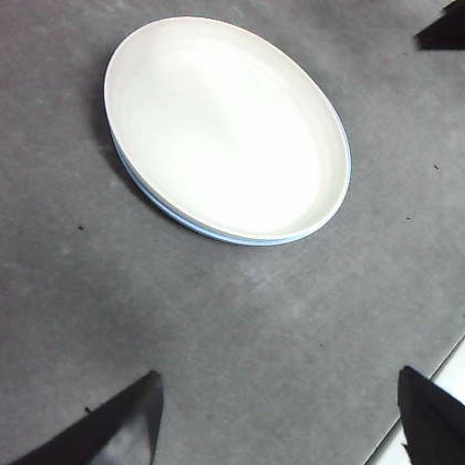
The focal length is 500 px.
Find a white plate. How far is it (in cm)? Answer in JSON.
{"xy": [226, 132], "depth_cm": 42.0}
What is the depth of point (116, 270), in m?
0.341
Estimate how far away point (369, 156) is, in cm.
48.1
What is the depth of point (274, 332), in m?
0.370
